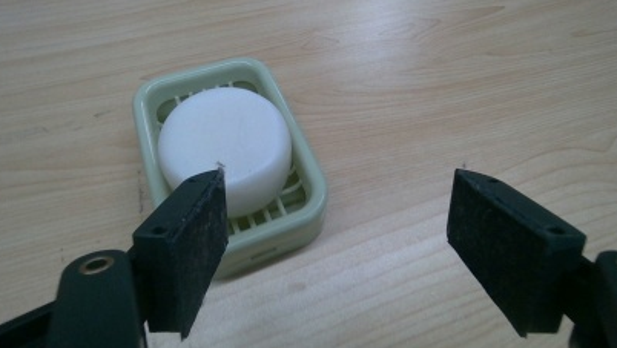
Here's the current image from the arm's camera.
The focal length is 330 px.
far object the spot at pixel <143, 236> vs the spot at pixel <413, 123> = spot at pixel <413, 123>
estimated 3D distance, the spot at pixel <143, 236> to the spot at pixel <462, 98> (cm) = 24.8
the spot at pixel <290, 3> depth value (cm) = 29.5
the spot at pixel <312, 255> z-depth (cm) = 18.6
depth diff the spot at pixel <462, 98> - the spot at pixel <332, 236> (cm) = 5.9
